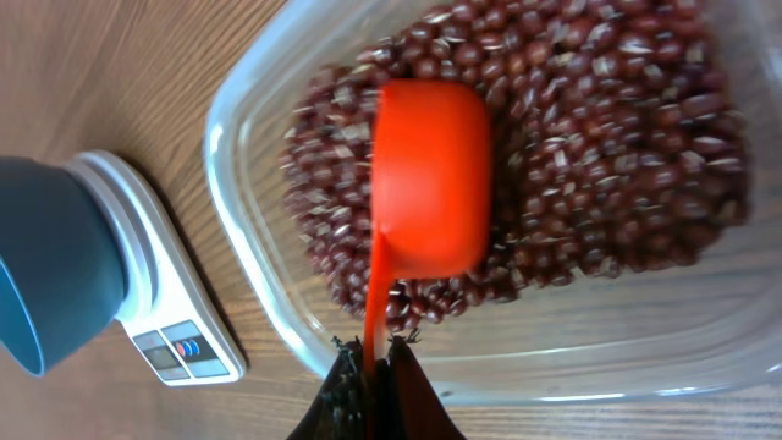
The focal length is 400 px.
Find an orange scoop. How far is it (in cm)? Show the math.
Position in the image: (433, 135)
Endpoints: (373, 226), (488, 231)
Size in the image = √((488 − 373)² + (231 − 226)²) = 115 px
Physical size ≈ 3.1 cm
Distance from the camera = focal length × physical size / size in the image = 400 × 3.1 / 115 = 10.8 cm
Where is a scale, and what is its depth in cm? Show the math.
Position in the image: (166, 315)
Endpoints: (81, 154), (204, 384)
Size in the image = √((204 − 81)² + (384 − 154)²) = 261 px
Physical size ≈ 21.5 cm
Distance from the camera = focal length × physical size / size in the image = 400 × 21.5 / 261 = 33.0 cm
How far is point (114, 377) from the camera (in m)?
0.536
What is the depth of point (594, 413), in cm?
17.1
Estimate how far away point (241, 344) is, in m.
0.318
